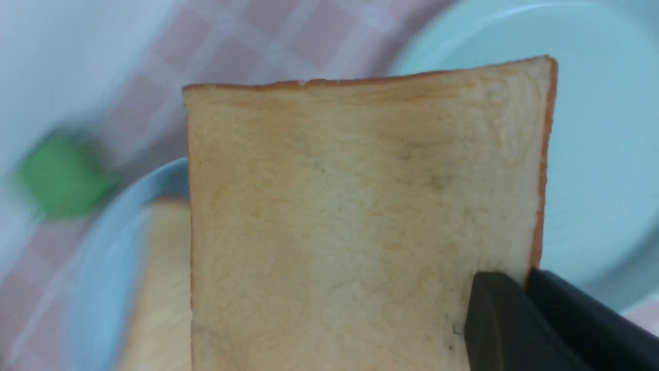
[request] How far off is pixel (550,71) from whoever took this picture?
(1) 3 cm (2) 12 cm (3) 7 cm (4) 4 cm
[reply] (2)
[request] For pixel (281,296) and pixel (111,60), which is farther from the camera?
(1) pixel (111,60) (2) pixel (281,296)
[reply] (1)
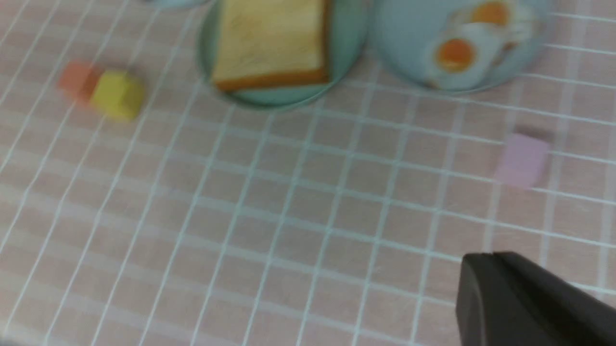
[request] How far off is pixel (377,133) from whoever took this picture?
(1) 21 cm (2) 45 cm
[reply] (2)
